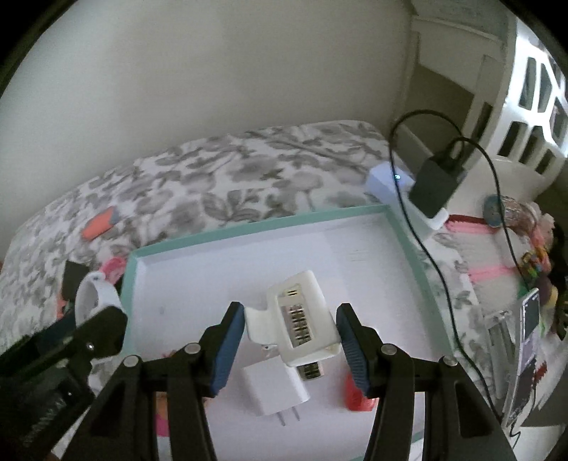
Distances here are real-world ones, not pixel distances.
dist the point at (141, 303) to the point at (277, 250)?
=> 164 millimeters.
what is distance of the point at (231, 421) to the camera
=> 142 millimeters.
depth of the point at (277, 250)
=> 226 millimeters.
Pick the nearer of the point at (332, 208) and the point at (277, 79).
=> The point at (332, 208).
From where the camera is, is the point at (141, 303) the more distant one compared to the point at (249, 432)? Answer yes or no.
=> Yes.
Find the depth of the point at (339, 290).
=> 202 millimeters.
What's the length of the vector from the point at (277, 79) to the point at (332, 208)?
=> 290 millimeters.
